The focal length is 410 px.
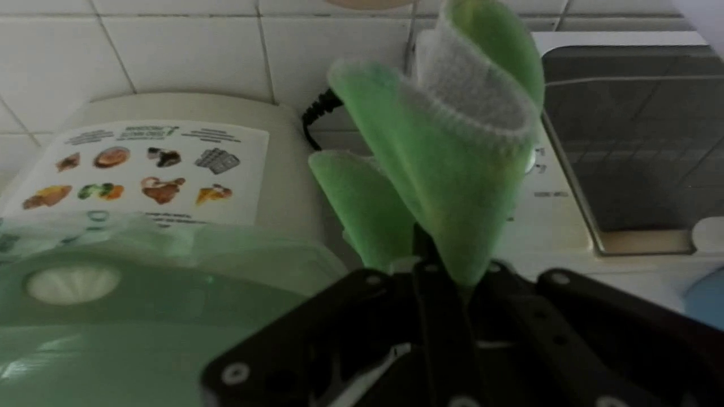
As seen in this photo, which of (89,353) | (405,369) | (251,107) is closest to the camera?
(405,369)

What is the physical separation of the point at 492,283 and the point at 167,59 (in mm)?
311

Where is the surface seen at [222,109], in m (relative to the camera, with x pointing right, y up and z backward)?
(-0.111, 0.075, -0.328)

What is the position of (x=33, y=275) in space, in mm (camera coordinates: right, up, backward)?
(-161, -35, -203)

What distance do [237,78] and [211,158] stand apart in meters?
0.087

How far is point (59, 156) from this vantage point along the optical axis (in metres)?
0.292

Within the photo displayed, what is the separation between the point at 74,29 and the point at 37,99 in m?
0.089

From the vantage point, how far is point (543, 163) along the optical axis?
0.211 metres

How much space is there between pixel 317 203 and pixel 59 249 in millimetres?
162

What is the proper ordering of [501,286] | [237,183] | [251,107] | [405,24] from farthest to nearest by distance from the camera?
[251,107] > [405,24] > [237,183] > [501,286]

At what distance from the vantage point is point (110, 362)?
7.88 inches

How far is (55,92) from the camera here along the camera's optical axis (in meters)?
0.345

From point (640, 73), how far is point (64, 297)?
421 mm

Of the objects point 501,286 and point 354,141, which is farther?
point 354,141

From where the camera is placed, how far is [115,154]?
28.6cm

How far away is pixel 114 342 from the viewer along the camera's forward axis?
0.651 ft

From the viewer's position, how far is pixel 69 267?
205 millimetres

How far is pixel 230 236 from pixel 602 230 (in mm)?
187

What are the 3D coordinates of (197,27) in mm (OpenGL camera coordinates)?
(-122, 130, -305)

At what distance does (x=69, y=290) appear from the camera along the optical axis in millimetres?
201

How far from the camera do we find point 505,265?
5.15 inches

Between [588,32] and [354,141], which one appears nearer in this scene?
[588,32]

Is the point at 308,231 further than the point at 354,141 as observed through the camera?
No
